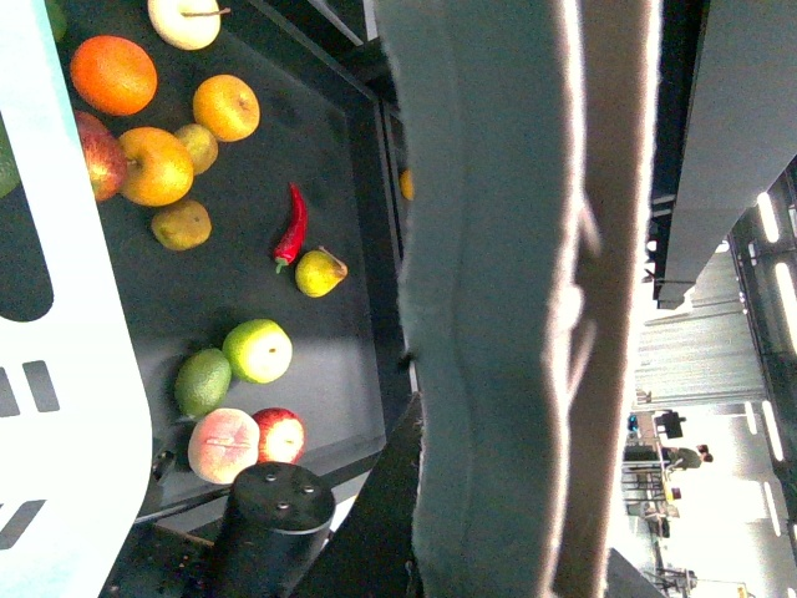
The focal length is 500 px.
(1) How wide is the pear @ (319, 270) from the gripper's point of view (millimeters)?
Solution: About 68mm across.
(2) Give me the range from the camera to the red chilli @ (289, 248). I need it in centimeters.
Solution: The red chilli @ (289, 248) sits about 72.2cm away.
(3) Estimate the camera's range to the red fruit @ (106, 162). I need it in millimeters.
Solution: It's about 440mm away.
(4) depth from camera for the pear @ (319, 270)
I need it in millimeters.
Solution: Maybe 747mm.
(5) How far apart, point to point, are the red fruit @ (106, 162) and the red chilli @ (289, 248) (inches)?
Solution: Approximately 11.9in.
